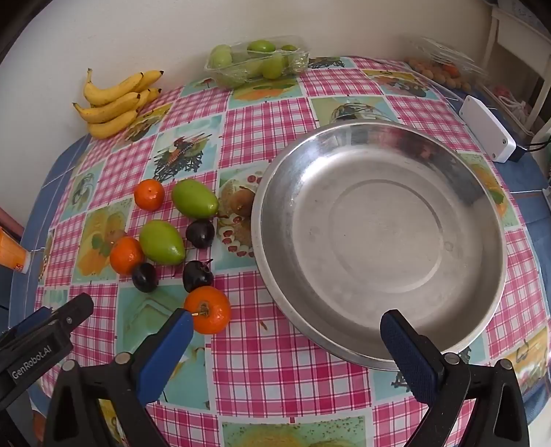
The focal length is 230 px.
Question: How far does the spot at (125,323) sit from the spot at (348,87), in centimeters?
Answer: 44 centimeters.

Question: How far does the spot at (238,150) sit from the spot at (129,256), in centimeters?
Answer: 17 centimeters.

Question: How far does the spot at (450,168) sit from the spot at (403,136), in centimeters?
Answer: 6 centimeters.

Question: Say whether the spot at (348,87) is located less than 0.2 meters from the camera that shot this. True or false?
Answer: False.

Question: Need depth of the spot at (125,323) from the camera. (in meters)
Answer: 0.18 meters.

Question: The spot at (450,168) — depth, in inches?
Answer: 7 inches.

